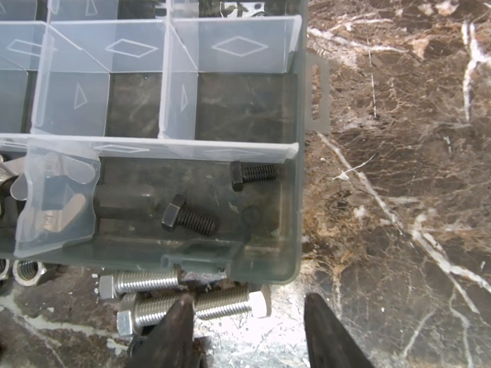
gripper advance to level with the silver screws located at column 140, row 281: 49 millimeters
the silver screws located at column 140, row 281 left or right of hand: left
